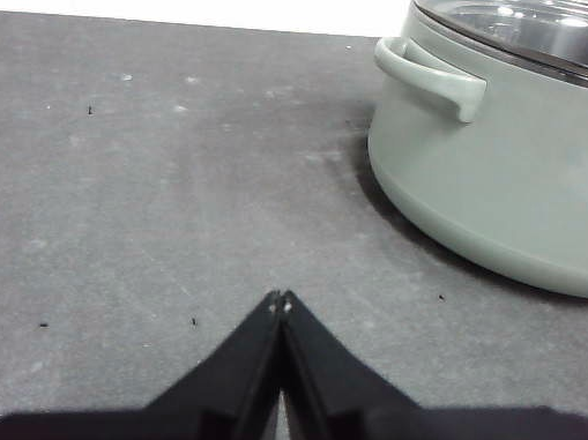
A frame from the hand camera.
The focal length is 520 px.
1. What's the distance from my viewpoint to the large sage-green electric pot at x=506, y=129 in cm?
27.9 cm
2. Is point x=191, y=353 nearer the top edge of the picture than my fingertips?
no
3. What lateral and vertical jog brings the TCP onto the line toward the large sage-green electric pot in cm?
right: 12.0 cm, up: 1.0 cm
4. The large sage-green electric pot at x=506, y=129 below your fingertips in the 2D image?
no
